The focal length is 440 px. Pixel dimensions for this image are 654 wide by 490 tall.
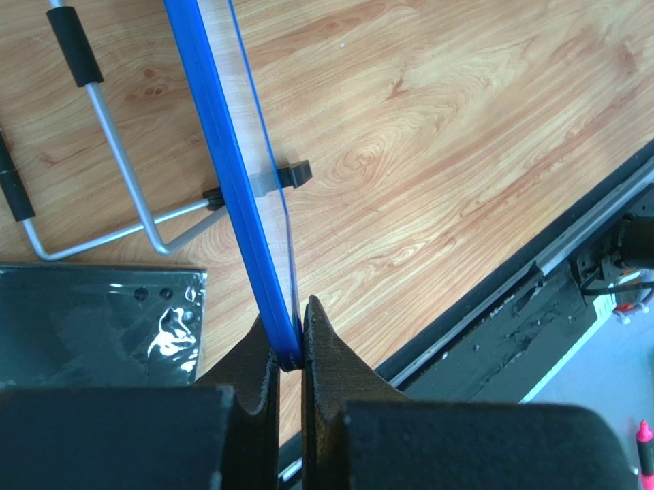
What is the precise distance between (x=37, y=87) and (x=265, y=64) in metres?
0.140

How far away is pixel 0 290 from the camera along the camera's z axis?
0.220m

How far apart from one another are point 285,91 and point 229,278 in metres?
0.137

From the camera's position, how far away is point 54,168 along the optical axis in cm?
23.7

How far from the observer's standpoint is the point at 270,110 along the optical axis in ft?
1.001

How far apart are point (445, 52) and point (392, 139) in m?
0.095

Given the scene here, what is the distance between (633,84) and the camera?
55.6 centimetres

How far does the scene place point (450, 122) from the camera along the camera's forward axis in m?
0.400

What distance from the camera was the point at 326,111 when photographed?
1.080 feet

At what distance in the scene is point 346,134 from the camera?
0.341 m

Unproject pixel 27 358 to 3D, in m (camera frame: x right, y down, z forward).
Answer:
(-0.166, 0.063, 0.231)

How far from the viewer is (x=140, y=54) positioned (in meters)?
0.256

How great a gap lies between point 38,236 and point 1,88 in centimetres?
8.0

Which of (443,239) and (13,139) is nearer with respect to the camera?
(13,139)

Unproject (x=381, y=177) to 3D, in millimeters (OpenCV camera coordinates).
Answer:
(44, -55, 364)

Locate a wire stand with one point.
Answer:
[117,152]

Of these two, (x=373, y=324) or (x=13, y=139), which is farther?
(x=373, y=324)

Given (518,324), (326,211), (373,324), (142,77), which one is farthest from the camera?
(518,324)
